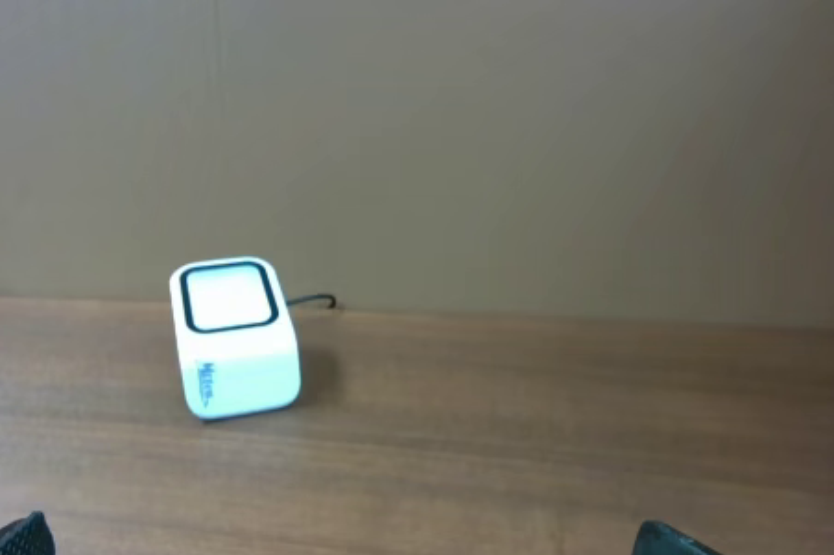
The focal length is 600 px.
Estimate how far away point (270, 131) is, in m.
0.58
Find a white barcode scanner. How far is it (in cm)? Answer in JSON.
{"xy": [233, 325], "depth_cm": 46.1}
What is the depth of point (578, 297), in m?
0.60
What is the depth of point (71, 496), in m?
0.38
